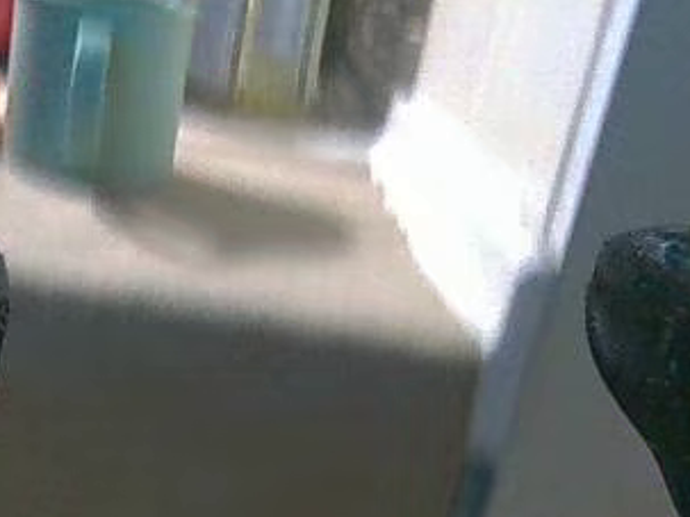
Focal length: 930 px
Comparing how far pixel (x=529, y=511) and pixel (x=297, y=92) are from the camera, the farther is pixel (x=297, y=92).
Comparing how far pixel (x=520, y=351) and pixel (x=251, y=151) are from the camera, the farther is pixel (x=251, y=151).
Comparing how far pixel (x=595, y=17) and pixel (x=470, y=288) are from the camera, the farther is pixel (x=470, y=288).
